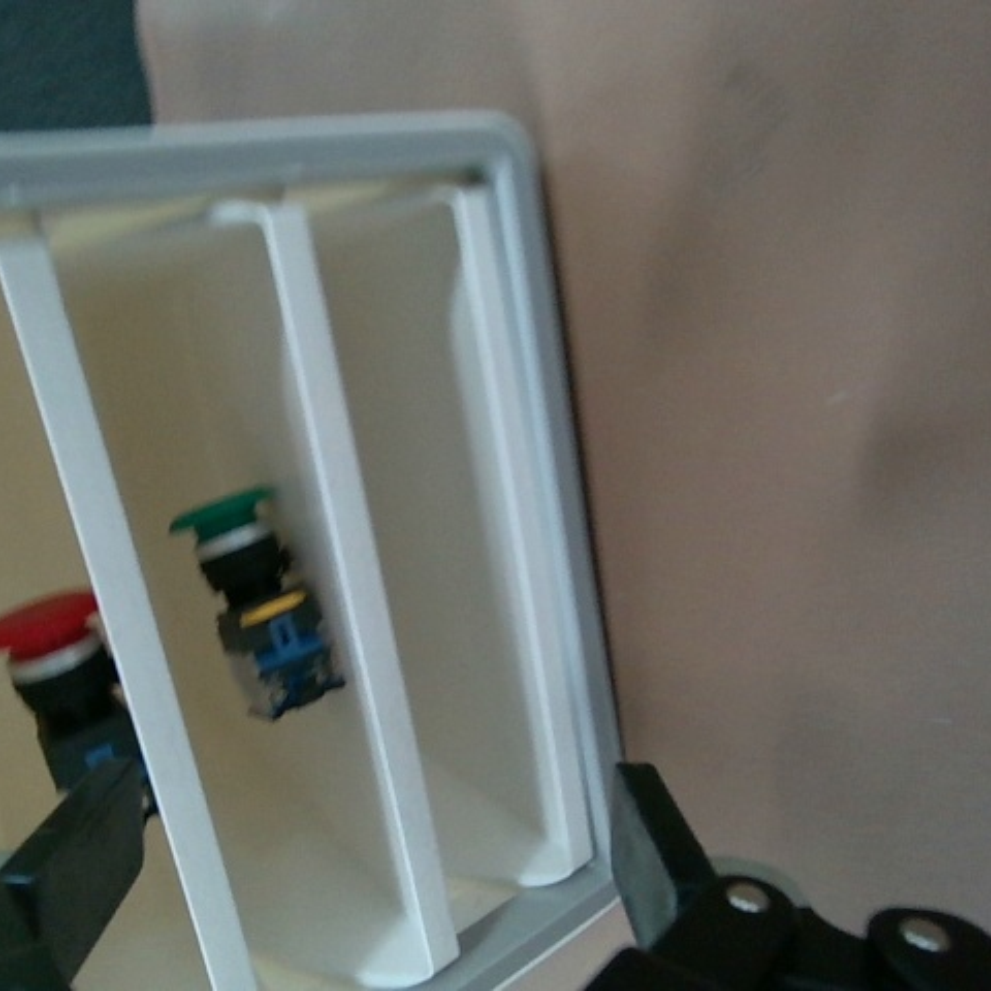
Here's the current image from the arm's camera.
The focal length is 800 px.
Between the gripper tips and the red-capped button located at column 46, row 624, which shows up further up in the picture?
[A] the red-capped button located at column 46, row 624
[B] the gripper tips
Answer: [A]
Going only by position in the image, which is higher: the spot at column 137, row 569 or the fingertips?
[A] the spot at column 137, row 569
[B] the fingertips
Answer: [A]
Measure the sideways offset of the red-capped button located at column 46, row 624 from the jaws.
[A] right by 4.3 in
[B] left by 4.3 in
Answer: [B]
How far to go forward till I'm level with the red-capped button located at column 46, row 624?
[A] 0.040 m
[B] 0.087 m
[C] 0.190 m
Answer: [B]
